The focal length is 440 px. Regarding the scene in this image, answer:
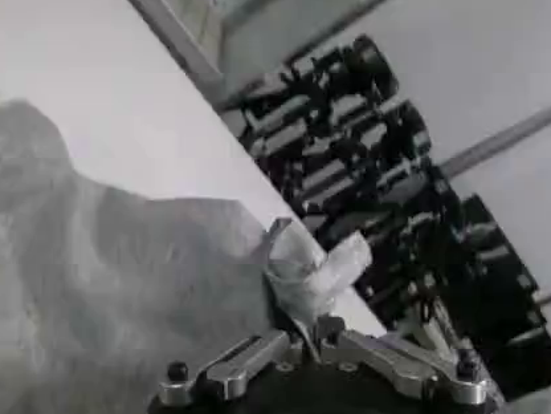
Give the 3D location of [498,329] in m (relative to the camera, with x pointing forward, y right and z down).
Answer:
(1.814, 0.944, 0.518)

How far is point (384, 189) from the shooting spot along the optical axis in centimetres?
156.7

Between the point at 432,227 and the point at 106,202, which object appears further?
the point at 432,227

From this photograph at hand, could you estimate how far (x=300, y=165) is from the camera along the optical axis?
1244mm

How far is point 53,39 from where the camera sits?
33.9cm

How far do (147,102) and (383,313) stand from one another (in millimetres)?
1305

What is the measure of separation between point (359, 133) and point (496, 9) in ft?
2.575

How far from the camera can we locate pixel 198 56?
888 millimetres

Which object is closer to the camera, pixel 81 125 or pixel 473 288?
pixel 81 125

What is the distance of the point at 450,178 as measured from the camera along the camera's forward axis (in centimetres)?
192.5

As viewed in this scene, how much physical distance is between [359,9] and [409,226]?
0.868 metres

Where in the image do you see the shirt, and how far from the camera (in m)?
[17,287], 0.211 m

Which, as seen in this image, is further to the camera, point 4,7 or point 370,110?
point 370,110

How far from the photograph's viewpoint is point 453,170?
190.9 centimetres

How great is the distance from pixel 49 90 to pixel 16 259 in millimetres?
138

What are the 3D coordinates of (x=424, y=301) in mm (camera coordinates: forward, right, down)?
(1484, 512, 325)

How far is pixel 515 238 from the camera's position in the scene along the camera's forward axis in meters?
2.195

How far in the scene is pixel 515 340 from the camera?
182.8cm

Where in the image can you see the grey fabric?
(307, 266)
